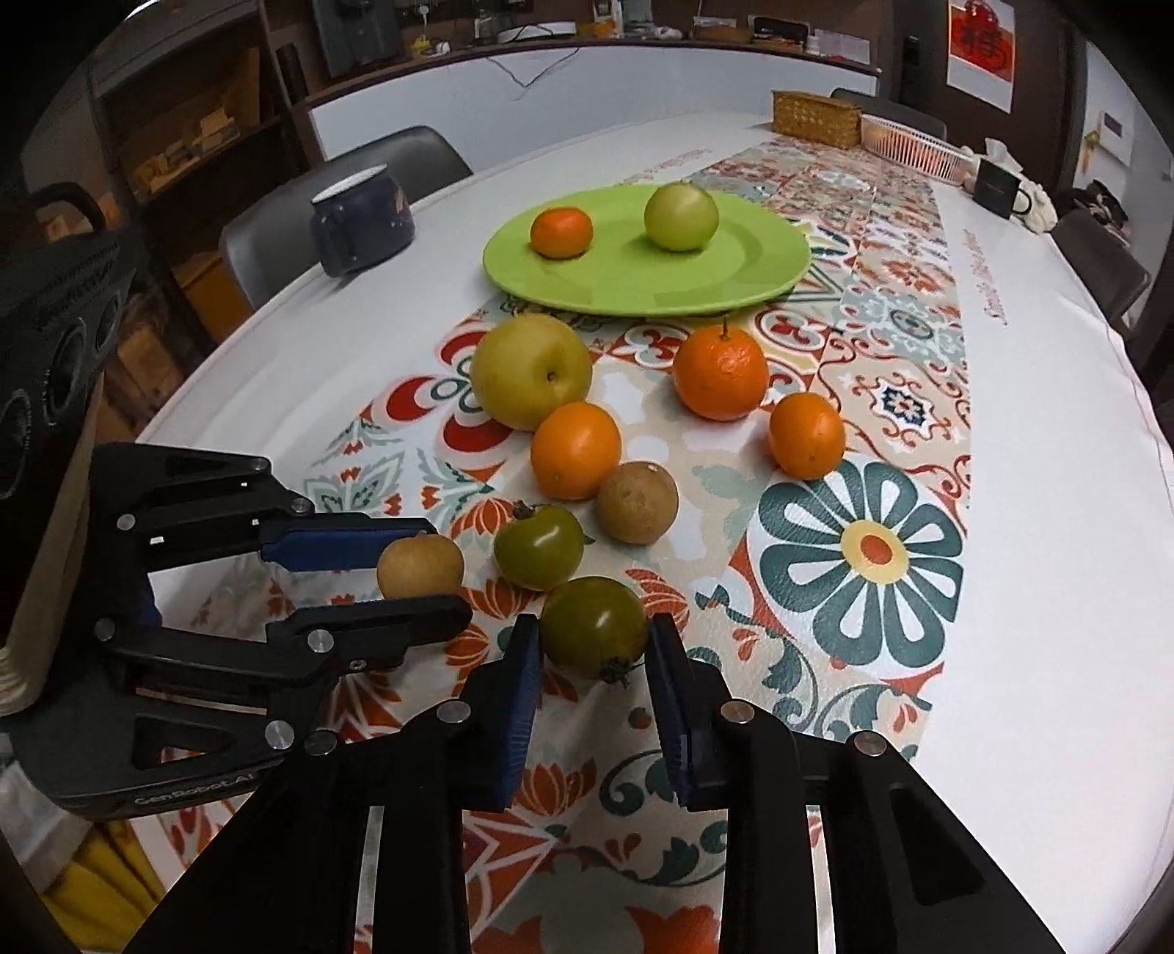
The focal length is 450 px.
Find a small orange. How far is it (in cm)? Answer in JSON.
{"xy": [577, 442], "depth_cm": 15.4}
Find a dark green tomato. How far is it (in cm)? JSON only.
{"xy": [593, 630], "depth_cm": 10.5}
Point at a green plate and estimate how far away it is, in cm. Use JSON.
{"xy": [756, 256], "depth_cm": 25.0}
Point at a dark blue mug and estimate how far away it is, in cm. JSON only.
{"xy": [360, 223], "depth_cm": 30.0}
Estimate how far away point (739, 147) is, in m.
0.496
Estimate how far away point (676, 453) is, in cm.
18.1
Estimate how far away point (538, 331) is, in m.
0.164
